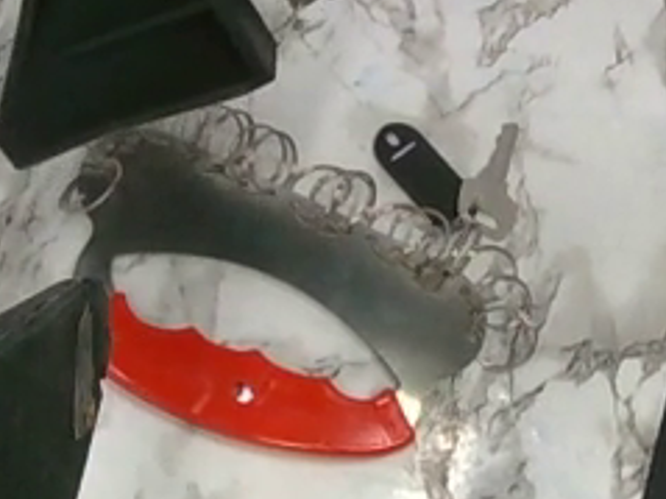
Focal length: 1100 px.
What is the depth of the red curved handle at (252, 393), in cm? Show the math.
Actual span: about 2.8 cm
Edges: (236, 437), (266, 356)
Span in the image = sqrt((266 - 236)^2 + (437 - 356)^2) = 86 px
Distance from the camera = focal length * actual span / span in the image = 1100 * 2.8 / 86 = 35.8 cm
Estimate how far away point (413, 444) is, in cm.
36.9
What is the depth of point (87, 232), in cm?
36.1
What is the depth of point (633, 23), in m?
0.49
